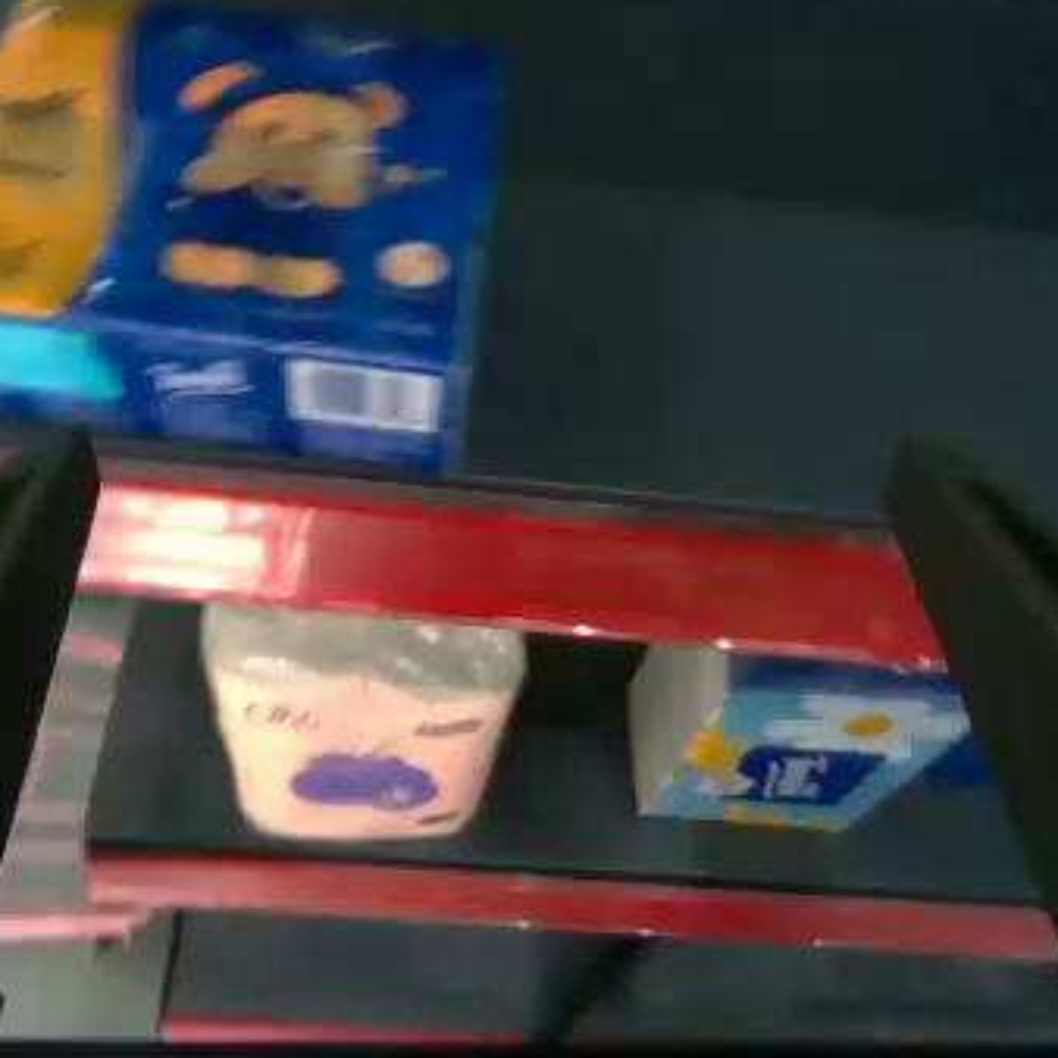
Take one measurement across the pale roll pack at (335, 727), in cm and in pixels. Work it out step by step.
Physical span ≈ 16.0 cm
Edge pixels: (217, 717), (498, 742)
Span in pixels = √((498 − 217)² + (742 − 717)²) = 282 px
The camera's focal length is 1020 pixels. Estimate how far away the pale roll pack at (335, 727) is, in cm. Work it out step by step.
Distance from the camera = focal length × physical span / span in pixels = 1020 × 16.0 / 282 = 57.9 cm
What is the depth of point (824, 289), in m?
0.369
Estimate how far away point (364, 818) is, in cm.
65.7
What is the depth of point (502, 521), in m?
0.314
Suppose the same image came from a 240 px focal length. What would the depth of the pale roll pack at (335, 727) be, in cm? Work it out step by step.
Distance from the camera = focal length × physical span / span in pixels = 240 × 16.0 / 282 = 13.6 cm
